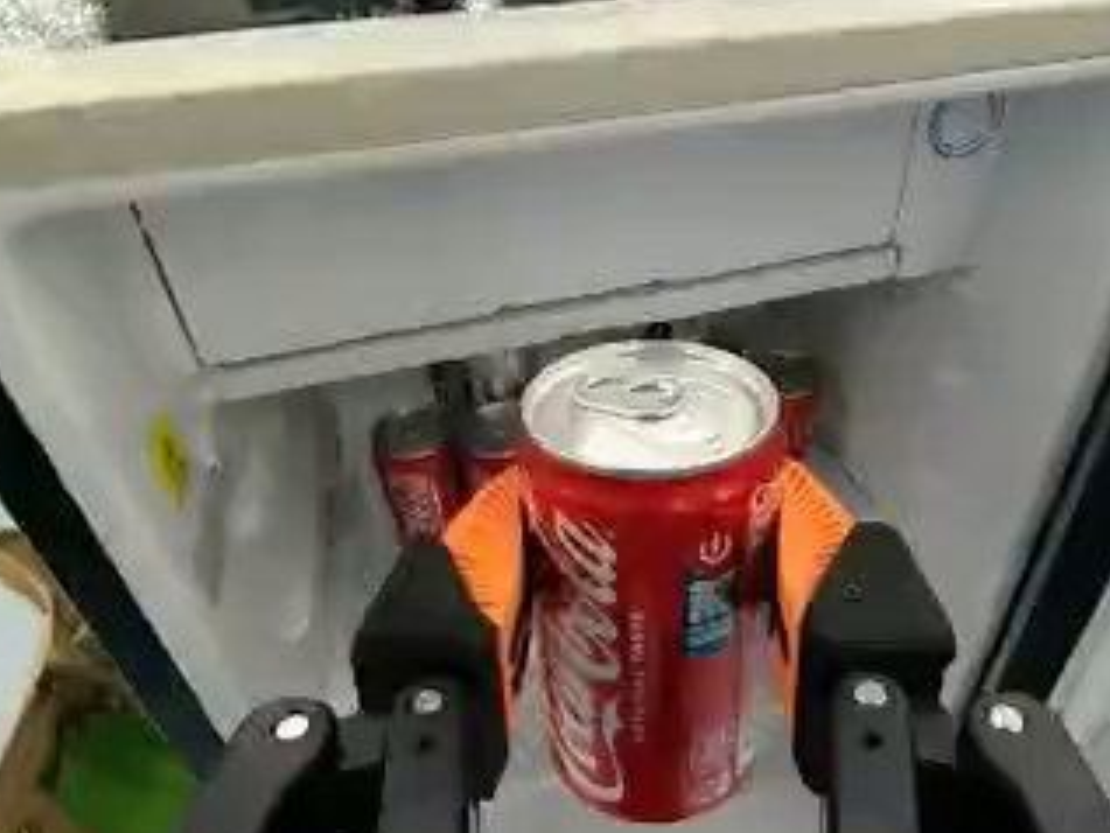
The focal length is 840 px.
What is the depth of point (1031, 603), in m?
0.463
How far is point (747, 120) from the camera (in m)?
0.267
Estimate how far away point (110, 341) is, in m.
0.291
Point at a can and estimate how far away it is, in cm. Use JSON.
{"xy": [653, 435], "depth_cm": 17.1}
